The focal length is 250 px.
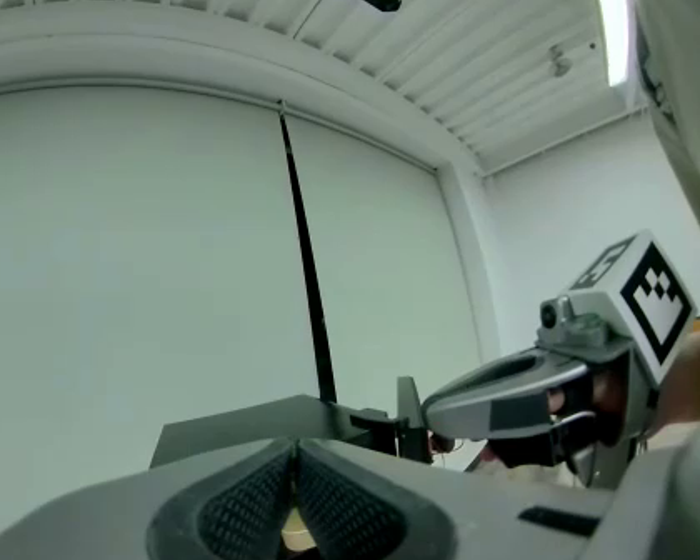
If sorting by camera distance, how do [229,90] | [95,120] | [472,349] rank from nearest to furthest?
[95,120], [229,90], [472,349]

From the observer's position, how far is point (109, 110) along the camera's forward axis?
73.8cm

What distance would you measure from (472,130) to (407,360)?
2500mm

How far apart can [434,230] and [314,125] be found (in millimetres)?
1285

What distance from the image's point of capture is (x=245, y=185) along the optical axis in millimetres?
1122

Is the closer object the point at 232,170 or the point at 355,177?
the point at 232,170

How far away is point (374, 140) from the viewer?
1963mm

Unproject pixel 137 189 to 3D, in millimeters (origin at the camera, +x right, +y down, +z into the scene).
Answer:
(-824, -404, 773)

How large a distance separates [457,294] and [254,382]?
1.907 metres

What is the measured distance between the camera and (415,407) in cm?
43.1

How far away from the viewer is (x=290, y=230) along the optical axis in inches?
48.38

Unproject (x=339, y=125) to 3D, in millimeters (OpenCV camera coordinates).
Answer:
(-39, -1109, 1716)

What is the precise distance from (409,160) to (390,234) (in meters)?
0.994

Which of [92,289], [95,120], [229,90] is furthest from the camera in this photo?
[229,90]

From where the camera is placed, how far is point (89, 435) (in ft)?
1.437

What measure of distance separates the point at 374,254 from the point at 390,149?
1120 millimetres

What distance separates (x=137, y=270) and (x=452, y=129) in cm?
296.1

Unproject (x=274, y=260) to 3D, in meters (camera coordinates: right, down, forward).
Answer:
(-0.342, -0.093, 1.118)

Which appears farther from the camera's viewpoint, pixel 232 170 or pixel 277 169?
pixel 277 169

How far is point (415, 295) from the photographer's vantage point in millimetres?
1772

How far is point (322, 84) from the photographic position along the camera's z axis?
146.0 cm

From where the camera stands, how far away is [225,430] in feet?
1.243

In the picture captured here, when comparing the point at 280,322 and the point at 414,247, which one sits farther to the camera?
the point at 414,247
